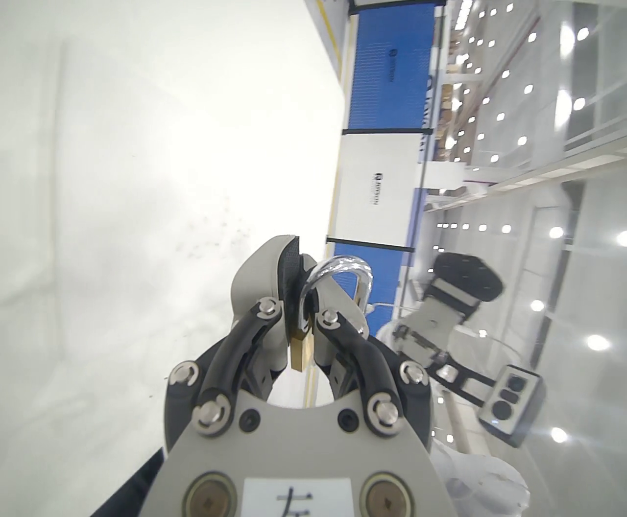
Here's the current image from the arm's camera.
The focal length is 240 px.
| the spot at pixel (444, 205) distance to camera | 7.2 m |
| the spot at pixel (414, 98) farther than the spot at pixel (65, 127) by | 2.5 m |
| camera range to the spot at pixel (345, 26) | 2.5 m |
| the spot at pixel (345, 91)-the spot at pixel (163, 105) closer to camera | The spot at pixel (163, 105) |
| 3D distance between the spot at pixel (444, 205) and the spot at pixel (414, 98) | 5.5 m |
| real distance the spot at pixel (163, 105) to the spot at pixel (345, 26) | 3.5 m |
